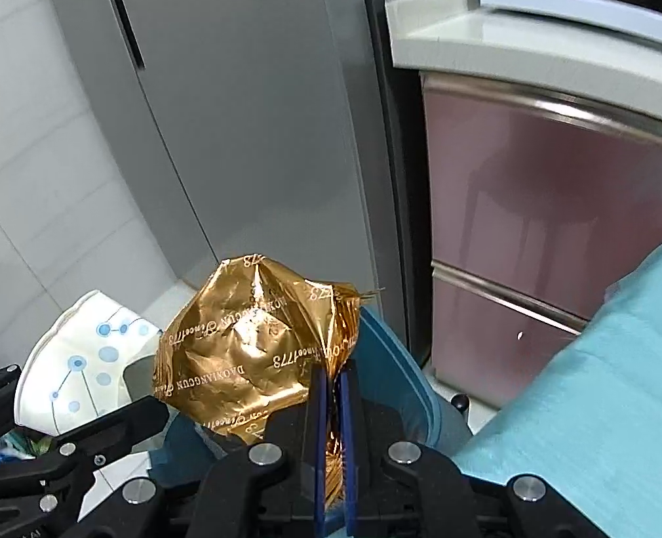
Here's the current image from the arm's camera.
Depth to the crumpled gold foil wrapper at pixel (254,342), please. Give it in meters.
I'd estimate 0.129 meters.
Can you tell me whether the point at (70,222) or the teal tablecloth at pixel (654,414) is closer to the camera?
The teal tablecloth at pixel (654,414) is closer.
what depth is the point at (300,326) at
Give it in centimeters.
Estimated at 12.9 centimeters.
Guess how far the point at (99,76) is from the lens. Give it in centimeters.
About 80.4 centimeters.
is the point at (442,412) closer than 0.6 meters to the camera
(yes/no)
yes
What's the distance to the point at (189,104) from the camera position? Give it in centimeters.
Somewhere near 65.9 centimeters.
